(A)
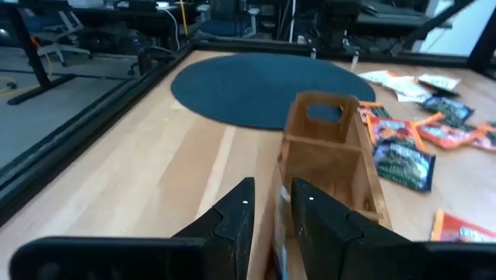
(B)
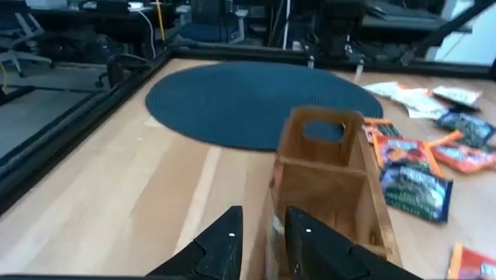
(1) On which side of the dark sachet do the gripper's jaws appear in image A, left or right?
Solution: left
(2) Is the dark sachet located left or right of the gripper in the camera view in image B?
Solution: right
